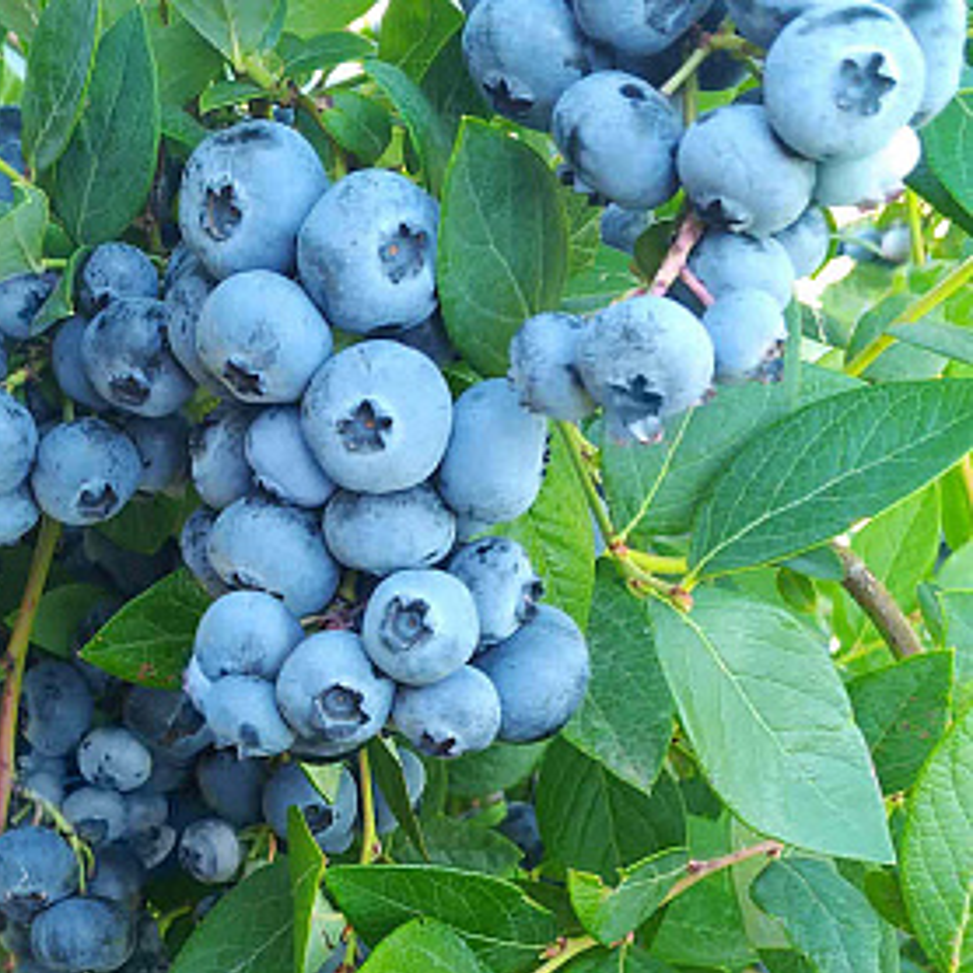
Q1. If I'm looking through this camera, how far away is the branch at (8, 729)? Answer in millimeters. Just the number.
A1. 309

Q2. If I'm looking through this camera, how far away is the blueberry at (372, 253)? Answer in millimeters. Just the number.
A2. 240

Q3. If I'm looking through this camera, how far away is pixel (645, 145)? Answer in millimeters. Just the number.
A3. 233

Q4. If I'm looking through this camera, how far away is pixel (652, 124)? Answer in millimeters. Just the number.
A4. 233

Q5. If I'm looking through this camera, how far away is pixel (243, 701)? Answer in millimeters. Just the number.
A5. 246

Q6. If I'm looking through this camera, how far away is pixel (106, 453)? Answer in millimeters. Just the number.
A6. 274

